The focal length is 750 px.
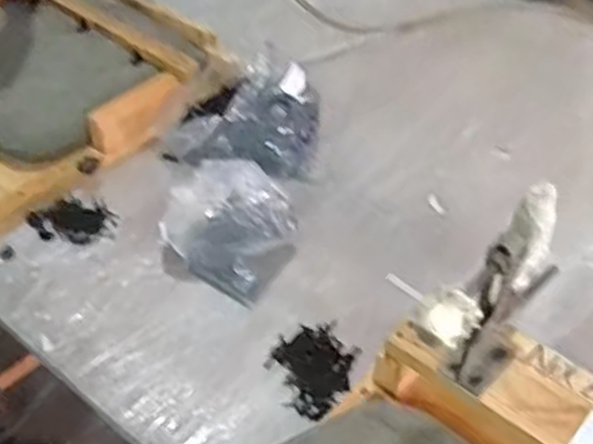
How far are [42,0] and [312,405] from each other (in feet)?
3.141

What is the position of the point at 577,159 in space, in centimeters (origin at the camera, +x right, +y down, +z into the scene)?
(43.3, -9.4, 120.8)

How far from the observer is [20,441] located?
156.9cm

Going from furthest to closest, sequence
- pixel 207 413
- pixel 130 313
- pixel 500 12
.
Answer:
pixel 500 12 > pixel 130 313 > pixel 207 413

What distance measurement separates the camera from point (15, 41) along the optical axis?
129.1 centimetres

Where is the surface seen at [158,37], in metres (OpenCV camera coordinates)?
(-0.243, -0.322, 1.339)

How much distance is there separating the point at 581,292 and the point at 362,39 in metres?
0.682

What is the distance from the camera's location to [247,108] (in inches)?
45.63

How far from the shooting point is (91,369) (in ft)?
2.959

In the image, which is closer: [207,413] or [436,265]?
[207,413]

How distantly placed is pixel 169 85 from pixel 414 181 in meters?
0.415

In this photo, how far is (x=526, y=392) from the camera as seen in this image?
751 millimetres

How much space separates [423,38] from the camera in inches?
58.36

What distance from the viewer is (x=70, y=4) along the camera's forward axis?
4.686 ft

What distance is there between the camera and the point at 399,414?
752 mm

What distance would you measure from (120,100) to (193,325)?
1.419 feet

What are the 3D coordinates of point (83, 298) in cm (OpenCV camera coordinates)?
(-28.5, 10.3, 98.7)

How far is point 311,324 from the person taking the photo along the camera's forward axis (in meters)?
0.956

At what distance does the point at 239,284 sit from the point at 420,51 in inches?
27.00

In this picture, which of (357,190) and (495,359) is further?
(357,190)

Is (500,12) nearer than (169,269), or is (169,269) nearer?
(169,269)

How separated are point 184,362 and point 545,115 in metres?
0.763

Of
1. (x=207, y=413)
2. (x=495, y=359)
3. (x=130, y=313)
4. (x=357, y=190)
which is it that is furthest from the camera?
(x=357, y=190)
